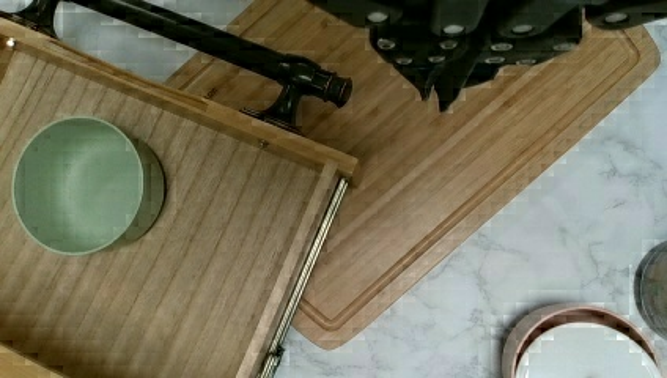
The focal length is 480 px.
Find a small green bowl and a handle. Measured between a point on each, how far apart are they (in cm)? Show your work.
Small green bowl: at (77, 185), depth ≈ 43.0 cm
Handle: at (307, 77), depth ≈ 37.6 cm
Offset in the image plane ≈ 22.2 cm
Depth offset = 43.0 - 37.6 = 5.4 cm
Distance = √(offset in the image plane² + depth offset²) = √(22.2² + 5.4²) = 22.8 cm
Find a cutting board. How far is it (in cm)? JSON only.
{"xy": [486, 181], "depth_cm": 43.2}
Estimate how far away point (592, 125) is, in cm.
43.1
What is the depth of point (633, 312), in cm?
41.6
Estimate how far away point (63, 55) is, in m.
0.386
